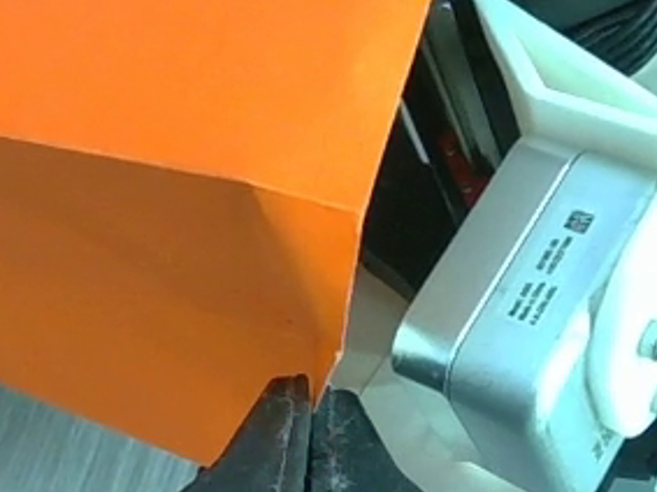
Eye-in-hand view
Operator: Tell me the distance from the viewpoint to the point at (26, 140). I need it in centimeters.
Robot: 13.2 centimeters.
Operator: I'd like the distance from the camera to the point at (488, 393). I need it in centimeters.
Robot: 13.3 centimeters.
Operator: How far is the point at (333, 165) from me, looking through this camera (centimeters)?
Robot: 11.5 centimeters.
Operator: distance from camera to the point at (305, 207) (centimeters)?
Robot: 11.5 centimeters.
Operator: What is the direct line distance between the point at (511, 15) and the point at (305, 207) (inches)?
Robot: 2.4 inches.
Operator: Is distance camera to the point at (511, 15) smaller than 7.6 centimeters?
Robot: No.
